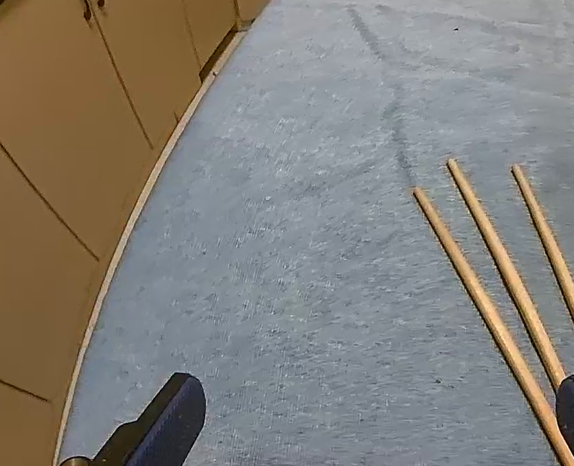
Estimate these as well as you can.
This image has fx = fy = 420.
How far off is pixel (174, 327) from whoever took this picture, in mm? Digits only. 209
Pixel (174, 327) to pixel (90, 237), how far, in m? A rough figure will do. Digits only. 0.93
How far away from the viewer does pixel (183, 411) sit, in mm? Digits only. 102
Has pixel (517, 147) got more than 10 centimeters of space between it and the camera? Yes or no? yes
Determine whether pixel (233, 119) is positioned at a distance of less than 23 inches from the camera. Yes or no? yes
